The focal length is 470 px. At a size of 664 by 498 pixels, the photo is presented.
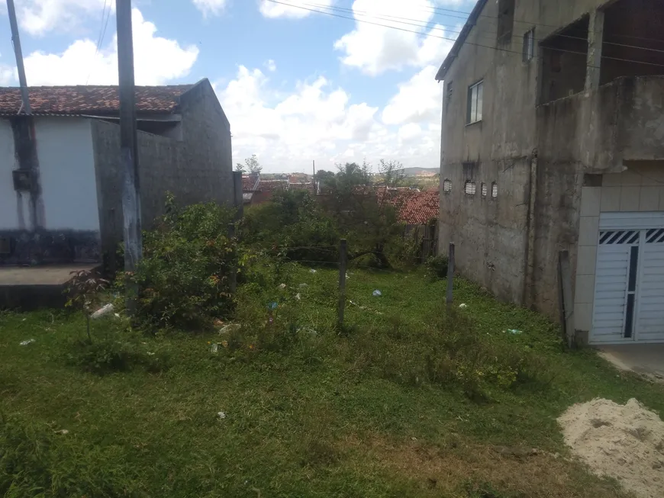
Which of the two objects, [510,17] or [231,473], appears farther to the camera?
[510,17]

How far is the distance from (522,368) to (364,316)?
2.81m

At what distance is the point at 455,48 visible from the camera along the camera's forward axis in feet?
42.9

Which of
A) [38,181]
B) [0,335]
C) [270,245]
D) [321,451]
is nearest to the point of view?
[321,451]

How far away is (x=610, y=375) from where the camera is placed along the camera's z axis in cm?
630

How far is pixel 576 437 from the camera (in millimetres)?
4410

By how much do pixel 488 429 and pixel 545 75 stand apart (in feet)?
22.0

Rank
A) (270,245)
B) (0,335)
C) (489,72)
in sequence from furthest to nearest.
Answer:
(270,245) → (489,72) → (0,335)

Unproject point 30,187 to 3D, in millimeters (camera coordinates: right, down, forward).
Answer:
(-5683, -1164, 8789)

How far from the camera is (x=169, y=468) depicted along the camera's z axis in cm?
356

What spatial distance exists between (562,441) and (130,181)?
6.44m

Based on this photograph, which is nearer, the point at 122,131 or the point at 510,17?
the point at 122,131

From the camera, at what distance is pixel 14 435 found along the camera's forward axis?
3.39m

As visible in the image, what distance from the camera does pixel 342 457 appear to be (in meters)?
3.88

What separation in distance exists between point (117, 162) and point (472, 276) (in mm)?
8744

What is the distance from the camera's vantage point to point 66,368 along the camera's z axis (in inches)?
203

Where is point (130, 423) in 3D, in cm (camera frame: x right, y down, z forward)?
(-174, 151, 402)

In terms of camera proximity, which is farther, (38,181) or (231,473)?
(38,181)

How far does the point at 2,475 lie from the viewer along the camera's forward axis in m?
3.08

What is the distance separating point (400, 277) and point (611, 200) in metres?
7.08

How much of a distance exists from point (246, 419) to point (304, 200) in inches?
516

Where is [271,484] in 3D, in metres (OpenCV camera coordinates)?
(-0.45, 1.75, 3.46)

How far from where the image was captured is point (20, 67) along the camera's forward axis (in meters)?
12.1
